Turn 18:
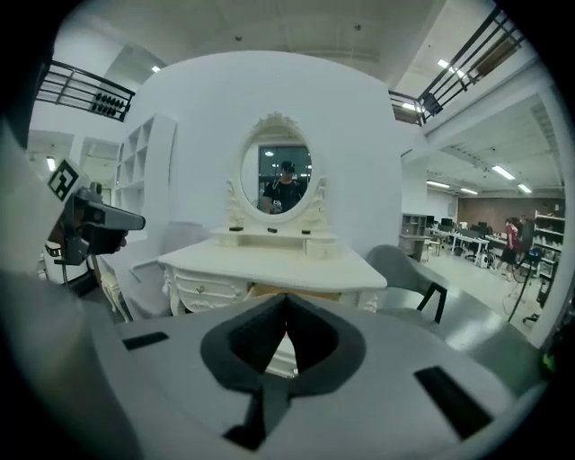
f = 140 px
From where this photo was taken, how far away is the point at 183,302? ~56.2 cm
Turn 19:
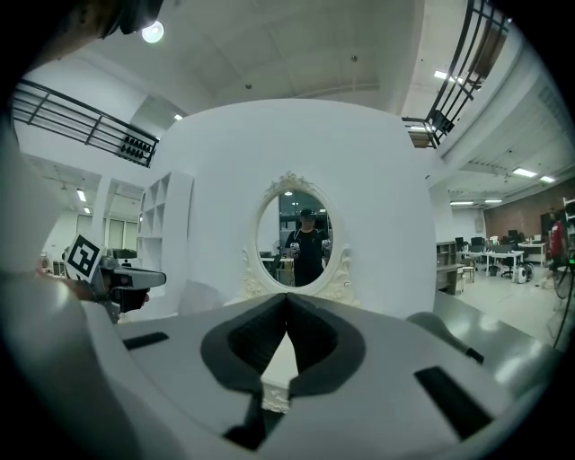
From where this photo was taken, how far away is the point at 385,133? ~64.7 cm
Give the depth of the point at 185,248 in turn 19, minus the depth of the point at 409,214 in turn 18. -173.4 cm
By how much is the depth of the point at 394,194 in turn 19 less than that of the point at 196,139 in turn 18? 27.5 cm
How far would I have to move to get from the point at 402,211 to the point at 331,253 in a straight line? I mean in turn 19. ~44.9 cm
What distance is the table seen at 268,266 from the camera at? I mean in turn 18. ~52.5 cm
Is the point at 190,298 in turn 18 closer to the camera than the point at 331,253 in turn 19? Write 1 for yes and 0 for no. 1
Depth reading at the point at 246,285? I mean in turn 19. ~78.3 cm
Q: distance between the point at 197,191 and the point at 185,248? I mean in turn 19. ~55.8 cm
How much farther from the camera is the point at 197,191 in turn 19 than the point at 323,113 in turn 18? 45.8 cm
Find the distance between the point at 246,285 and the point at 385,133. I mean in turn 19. ~131.1 cm
